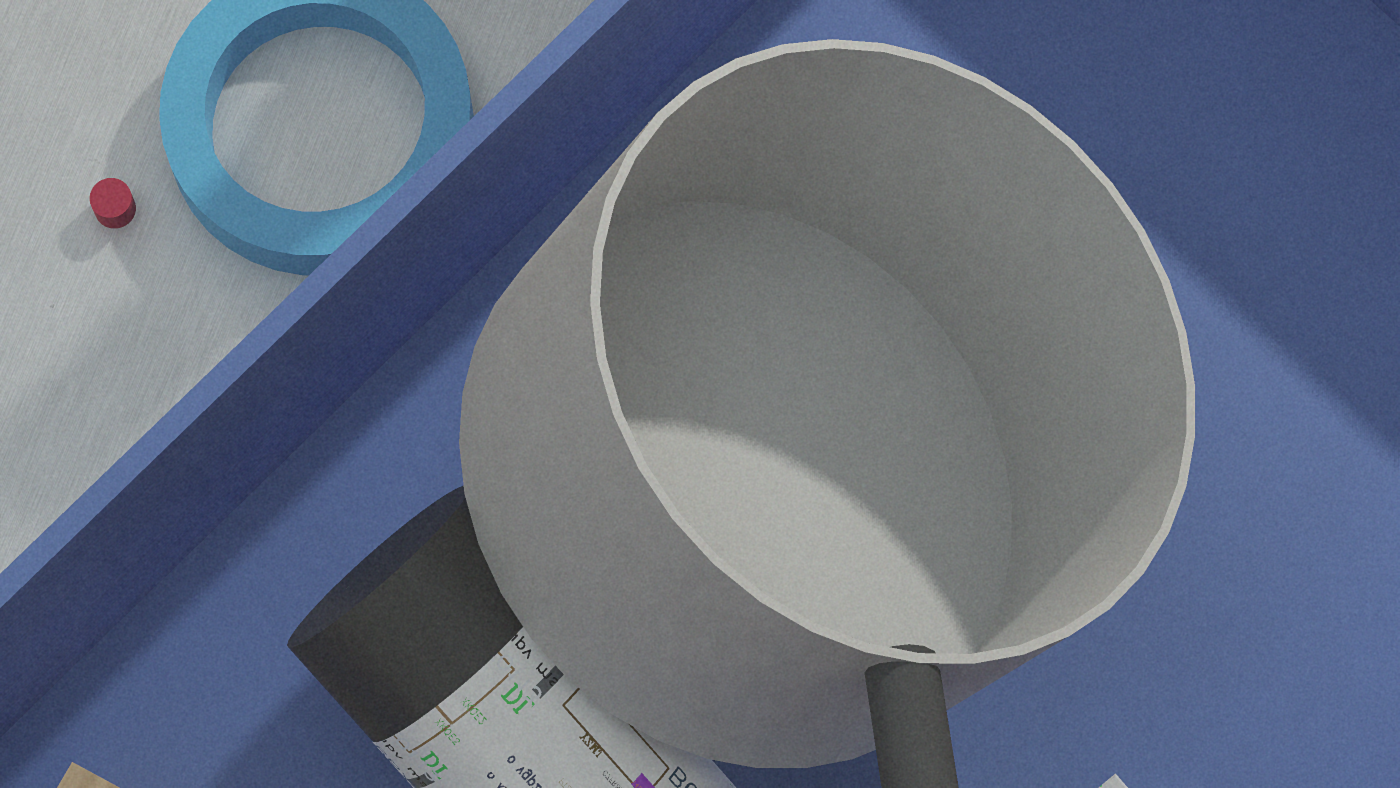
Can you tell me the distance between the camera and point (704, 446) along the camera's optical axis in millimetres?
1454

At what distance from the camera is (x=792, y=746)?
140.3 cm

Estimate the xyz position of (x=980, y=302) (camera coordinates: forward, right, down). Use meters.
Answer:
(1.486, 0.091, -0.030)

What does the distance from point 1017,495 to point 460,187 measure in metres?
0.21

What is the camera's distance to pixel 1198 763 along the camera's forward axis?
5.036ft

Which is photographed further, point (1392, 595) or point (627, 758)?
point (1392, 595)

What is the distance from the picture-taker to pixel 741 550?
4.742ft

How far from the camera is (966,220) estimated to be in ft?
4.81

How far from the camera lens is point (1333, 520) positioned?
155.7 centimetres

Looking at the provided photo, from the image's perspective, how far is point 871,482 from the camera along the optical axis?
1474mm

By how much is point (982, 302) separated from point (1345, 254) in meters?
0.16

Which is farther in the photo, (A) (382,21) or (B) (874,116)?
(A) (382,21)

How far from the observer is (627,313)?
146.0cm

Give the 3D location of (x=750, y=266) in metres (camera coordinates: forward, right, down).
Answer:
(1.486, 0.016, -0.041)

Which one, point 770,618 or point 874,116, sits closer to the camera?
point 770,618

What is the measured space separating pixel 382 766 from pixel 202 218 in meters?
0.20

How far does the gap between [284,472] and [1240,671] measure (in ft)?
1.09
